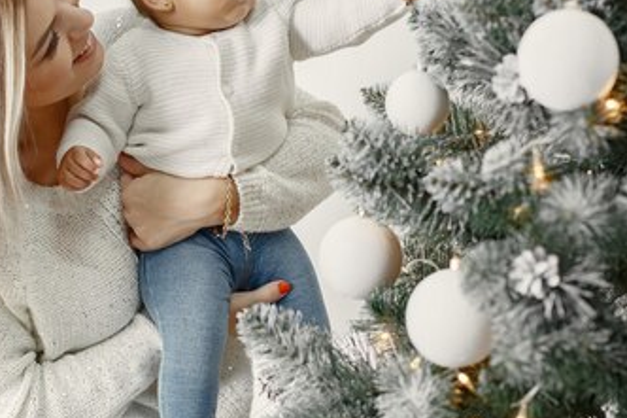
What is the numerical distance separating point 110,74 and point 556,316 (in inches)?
25.4

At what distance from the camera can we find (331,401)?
1101 millimetres

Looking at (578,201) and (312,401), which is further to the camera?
(312,401)

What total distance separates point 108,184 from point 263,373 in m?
0.36

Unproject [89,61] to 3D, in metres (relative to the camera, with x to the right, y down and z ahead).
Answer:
(-0.21, -0.14, 1.39)

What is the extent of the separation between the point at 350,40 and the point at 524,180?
563mm

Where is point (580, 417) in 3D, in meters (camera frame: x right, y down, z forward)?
(0.20, 0.15, 1.10)

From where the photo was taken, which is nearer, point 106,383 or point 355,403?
point 355,403

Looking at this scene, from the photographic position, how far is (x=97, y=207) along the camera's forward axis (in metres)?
1.43

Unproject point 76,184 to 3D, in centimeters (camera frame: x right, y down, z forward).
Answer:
(-22, -2, 137)

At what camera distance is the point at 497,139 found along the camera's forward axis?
3.72ft

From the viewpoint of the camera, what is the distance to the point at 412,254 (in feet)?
4.03

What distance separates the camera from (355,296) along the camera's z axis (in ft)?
3.68

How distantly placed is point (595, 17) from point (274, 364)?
1.25 ft

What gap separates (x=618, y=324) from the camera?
3.17 ft

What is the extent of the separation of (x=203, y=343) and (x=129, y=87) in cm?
26

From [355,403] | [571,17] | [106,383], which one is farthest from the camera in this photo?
[106,383]

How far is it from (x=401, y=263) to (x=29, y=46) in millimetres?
408

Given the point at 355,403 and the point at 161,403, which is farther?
the point at 161,403

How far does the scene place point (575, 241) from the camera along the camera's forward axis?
3.03 feet

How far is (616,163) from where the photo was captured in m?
1.05

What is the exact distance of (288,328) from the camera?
1.14 meters

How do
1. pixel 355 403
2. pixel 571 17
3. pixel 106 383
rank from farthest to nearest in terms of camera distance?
pixel 106 383, pixel 355 403, pixel 571 17
